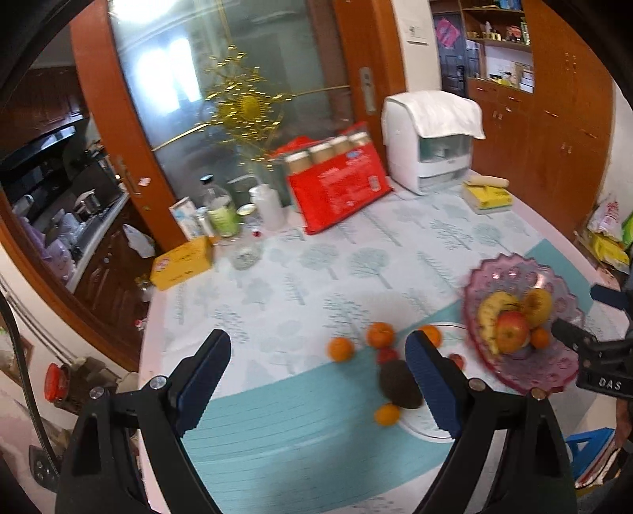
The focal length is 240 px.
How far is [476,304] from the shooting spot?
0.338 meters

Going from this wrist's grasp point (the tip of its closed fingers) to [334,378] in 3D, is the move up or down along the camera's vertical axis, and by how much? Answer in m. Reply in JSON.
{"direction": "down", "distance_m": 0.139}

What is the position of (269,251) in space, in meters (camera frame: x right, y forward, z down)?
(-0.115, 0.602, -0.041)

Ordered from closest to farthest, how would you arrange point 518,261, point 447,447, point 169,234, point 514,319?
point 447,447 < point 514,319 < point 518,261 < point 169,234

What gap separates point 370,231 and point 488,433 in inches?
21.94

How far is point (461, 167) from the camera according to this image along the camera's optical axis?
0.598m

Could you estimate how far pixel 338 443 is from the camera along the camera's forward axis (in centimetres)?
27.8

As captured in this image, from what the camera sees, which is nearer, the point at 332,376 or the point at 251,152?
the point at 332,376

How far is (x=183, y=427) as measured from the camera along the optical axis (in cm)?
6.1

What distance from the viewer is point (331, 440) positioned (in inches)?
11.18

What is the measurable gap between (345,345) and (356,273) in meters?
0.180

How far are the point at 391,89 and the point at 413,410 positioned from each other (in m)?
0.807

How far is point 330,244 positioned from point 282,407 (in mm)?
373

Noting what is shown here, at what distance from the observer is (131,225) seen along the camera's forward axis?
150.2 cm

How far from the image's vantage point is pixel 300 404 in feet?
1.088

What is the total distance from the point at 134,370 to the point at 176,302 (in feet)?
3.401

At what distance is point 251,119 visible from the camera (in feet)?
1.846

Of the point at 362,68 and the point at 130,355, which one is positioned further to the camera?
the point at 130,355

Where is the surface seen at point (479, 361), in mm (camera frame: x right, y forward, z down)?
(267, 308, 153)

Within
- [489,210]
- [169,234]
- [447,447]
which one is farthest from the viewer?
[169,234]

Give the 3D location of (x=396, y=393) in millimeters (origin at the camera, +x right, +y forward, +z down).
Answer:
(107, 276, 165)

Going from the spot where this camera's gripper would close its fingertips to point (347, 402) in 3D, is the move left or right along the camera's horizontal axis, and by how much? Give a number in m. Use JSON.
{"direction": "right", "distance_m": 0.049}

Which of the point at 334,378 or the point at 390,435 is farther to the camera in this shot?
the point at 334,378

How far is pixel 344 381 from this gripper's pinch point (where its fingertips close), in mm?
262

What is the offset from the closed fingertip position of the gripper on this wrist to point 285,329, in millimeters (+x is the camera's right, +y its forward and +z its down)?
(-53, 303, 78)

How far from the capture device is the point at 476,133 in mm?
514

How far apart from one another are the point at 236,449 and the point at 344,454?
166 millimetres
